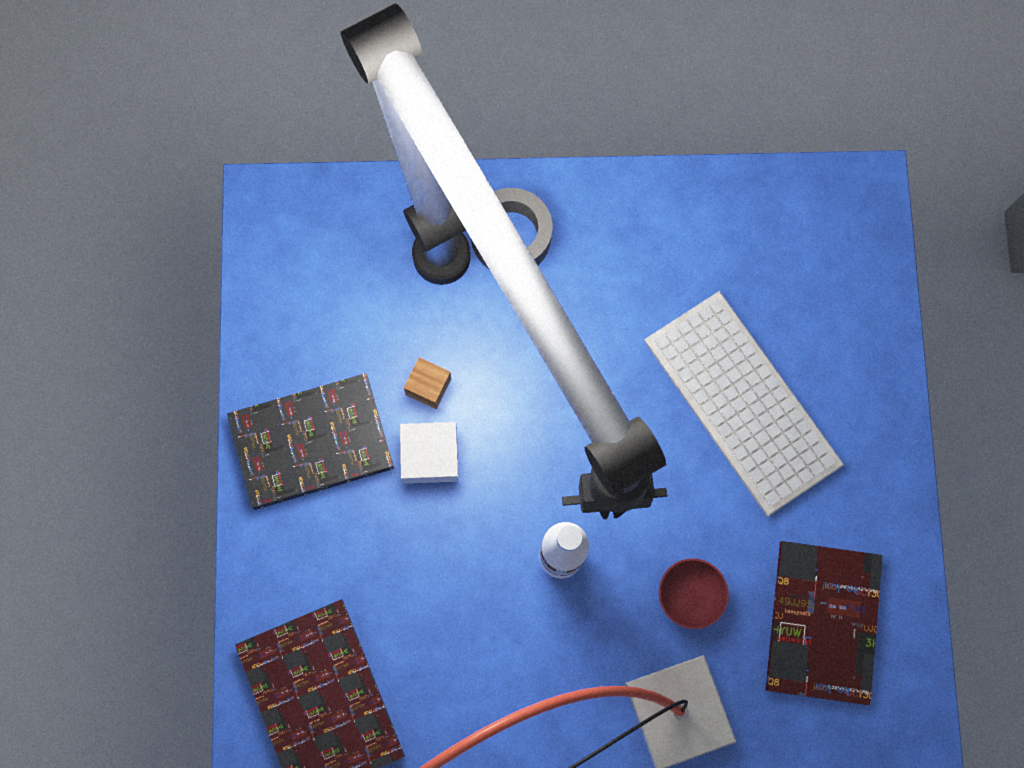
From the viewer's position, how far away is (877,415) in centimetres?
199.0

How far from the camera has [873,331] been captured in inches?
79.42

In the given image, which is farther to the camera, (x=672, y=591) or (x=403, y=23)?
(x=672, y=591)

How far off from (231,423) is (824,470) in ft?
2.70

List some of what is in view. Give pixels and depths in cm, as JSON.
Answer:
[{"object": "bottle", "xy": [563, 550], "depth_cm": 173.8}, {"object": "keyboard", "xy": [743, 403], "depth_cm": 197.4}]

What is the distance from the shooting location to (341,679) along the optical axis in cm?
188.3

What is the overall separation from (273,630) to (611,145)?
136.9cm

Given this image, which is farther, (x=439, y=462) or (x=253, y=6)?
(x=253, y=6)

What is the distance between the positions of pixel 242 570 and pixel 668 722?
610 mm

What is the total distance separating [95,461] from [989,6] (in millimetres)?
2037

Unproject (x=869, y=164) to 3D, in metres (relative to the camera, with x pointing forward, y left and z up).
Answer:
(2.073, -0.525, 0.322)

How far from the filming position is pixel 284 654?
189.0cm

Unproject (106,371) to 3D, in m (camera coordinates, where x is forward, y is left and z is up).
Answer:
(2.749, 0.789, 0.024)

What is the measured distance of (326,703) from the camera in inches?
73.87

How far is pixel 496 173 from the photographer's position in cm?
206.3

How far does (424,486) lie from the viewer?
1.96 meters

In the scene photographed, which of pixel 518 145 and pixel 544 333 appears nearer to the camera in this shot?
pixel 544 333

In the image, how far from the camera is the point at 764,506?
6.384ft
